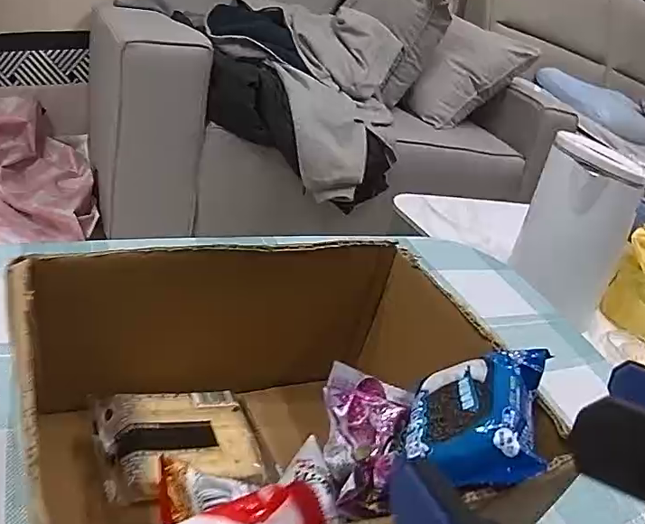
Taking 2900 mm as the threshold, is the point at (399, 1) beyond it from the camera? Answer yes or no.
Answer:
No.
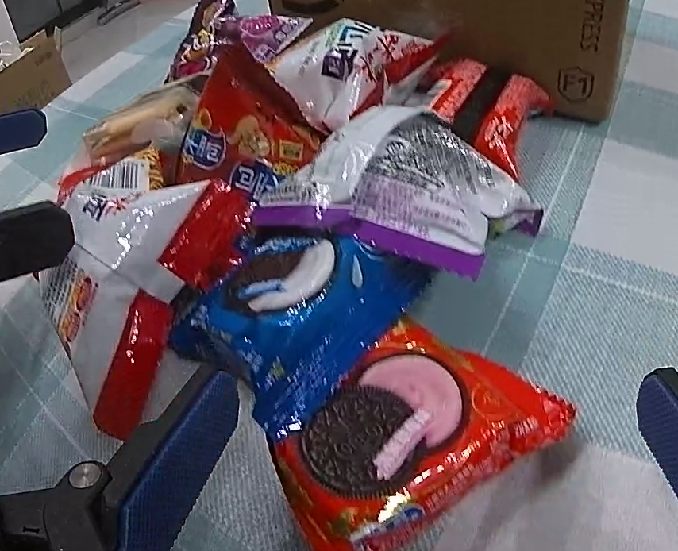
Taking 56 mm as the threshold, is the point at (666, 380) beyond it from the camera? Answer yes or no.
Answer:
Yes.
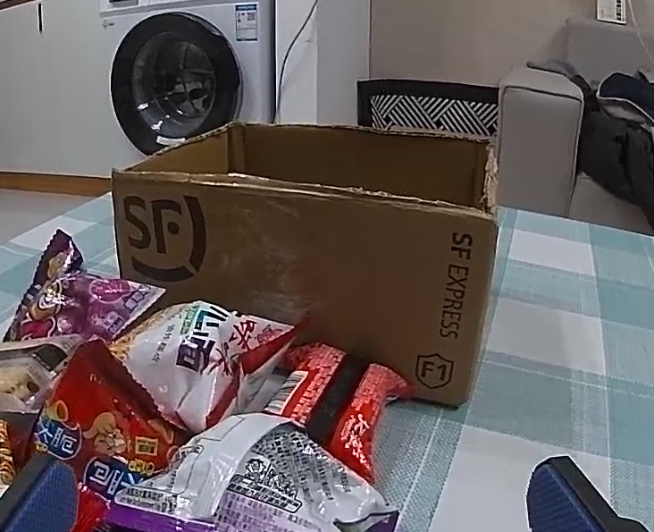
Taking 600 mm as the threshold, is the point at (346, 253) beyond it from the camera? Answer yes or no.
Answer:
No.
